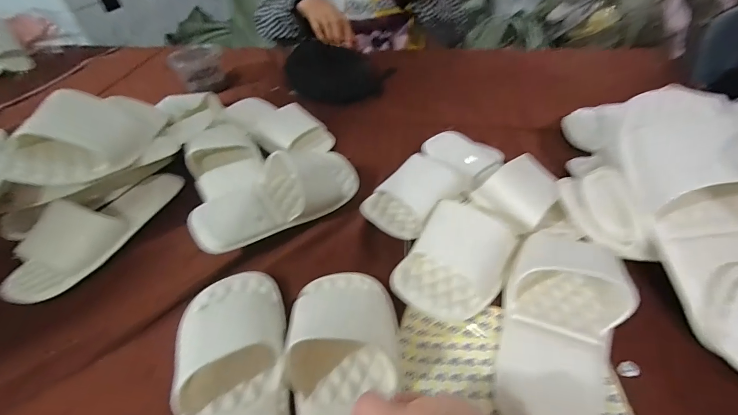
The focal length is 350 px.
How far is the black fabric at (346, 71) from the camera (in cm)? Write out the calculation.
Endpoints: (284, 62), (383, 89)
Actual size ≈ 21.7 cm
Size in the image = √((383 − 284)² + (89 − 62)²) = 103 px
Distance = focal length × actual size / size in the image = 350 × 21.7 / 103 = 73.7 cm
